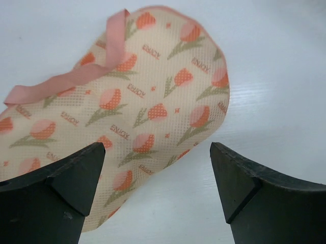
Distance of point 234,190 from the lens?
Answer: 0.103 m or so.
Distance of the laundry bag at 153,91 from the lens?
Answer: 0.226 m or so.
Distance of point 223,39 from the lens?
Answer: 0.270 m or so.
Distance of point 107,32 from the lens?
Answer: 0.220 m or so.
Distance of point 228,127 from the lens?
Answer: 0.273 m or so.
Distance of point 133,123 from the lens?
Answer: 0.224 m or so.
